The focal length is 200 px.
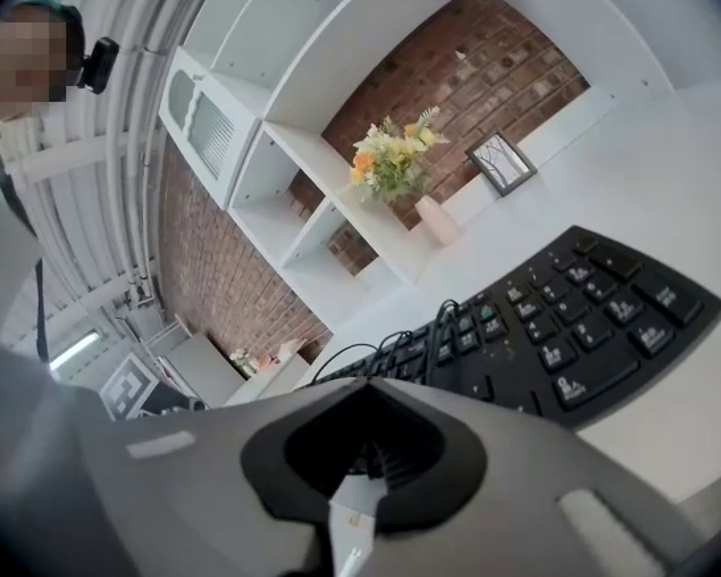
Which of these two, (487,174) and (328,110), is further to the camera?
(328,110)

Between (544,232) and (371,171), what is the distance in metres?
0.285

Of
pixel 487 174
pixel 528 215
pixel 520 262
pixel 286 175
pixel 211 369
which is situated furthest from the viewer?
pixel 211 369

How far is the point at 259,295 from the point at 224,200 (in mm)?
767

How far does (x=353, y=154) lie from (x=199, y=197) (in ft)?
3.521

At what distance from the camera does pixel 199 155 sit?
44.4cm

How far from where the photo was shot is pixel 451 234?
0.405 m

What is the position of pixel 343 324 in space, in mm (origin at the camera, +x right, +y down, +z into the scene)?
(-48, 102, 557)

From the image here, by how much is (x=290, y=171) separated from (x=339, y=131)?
0.689ft

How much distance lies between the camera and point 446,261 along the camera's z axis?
0.368 metres

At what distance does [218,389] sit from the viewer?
5.646 feet

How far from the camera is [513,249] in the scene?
21.7cm

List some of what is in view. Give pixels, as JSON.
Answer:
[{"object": "cable", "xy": [433, 338]}, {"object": "keyboard", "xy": [581, 323]}]

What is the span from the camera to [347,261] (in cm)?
78.6

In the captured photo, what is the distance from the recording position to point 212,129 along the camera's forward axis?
38.0cm

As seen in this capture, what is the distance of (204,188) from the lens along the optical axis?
0.933 metres

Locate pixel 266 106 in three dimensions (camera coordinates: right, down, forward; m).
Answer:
(-0.209, -0.389, 0.317)

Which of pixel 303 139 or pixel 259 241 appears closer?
pixel 303 139
